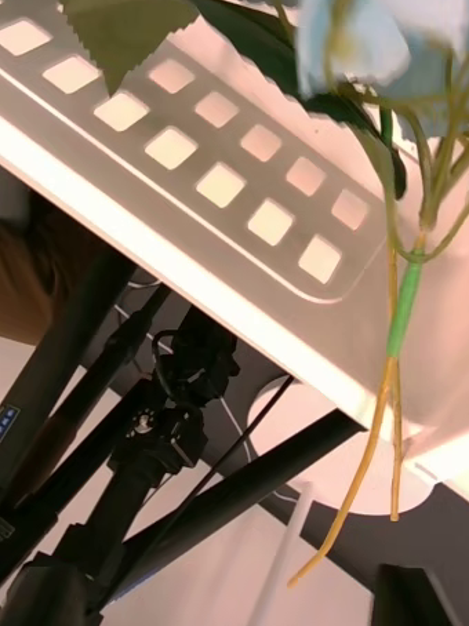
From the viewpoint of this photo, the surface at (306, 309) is 20.8 centimetres away.
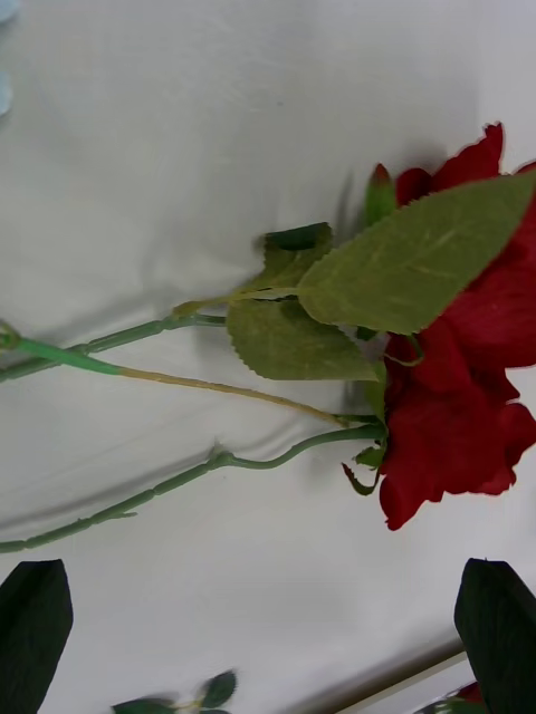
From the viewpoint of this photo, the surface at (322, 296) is 14.7 centimetres away.
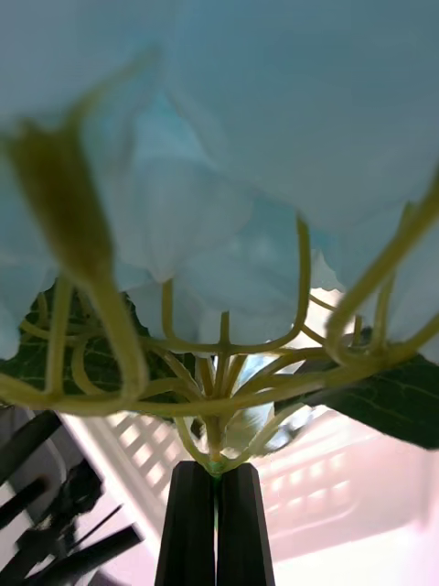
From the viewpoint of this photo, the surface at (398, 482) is 35.5 centimetres away.
